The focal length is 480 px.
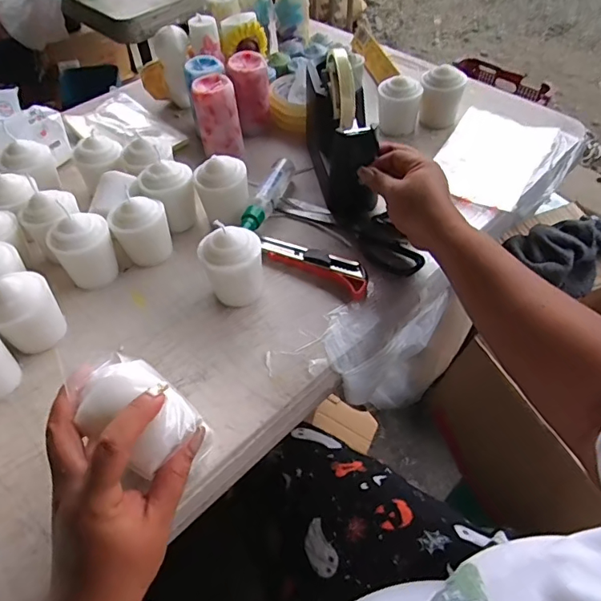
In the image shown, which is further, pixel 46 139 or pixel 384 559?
pixel 46 139

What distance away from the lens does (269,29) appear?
76.1 centimetres

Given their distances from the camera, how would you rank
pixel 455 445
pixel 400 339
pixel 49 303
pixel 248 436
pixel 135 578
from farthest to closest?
pixel 455 445, pixel 400 339, pixel 49 303, pixel 248 436, pixel 135 578

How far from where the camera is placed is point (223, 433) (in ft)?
1.296

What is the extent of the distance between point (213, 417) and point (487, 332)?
0.801 ft

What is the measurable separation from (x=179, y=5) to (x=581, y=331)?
0.992 meters

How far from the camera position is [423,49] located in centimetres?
246.7

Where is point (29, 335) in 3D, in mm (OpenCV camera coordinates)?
(-238, 31, 426)

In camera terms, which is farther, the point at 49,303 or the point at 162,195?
the point at 162,195

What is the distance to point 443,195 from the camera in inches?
17.53

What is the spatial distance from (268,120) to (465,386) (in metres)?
0.427

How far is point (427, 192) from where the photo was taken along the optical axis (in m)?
0.435

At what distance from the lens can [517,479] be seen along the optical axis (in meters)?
0.528

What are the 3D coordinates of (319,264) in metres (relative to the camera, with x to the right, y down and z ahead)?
(0.019, -0.036, 0.494)

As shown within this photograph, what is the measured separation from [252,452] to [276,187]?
0.309 metres

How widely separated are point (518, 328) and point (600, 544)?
0.187m

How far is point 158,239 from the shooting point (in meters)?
0.509

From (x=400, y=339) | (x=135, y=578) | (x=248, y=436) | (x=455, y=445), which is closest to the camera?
(x=135, y=578)

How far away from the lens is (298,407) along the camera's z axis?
0.421 m

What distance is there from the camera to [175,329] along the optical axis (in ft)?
1.530

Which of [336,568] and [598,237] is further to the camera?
[598,237]

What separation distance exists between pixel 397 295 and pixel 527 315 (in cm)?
13.0

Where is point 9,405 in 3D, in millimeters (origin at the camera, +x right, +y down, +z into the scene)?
(-252, 91, 420)
